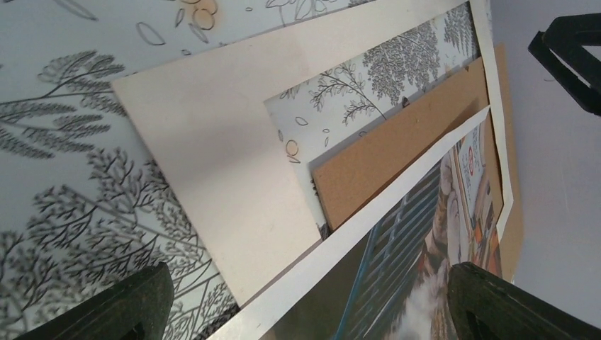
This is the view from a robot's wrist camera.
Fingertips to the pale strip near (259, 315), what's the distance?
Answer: 4.5 cm
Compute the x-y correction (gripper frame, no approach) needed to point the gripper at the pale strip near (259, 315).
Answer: left by 1.9 cm, down by 3.7 cm
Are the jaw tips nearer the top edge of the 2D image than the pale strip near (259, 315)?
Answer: yes
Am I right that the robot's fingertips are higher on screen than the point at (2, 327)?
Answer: yes
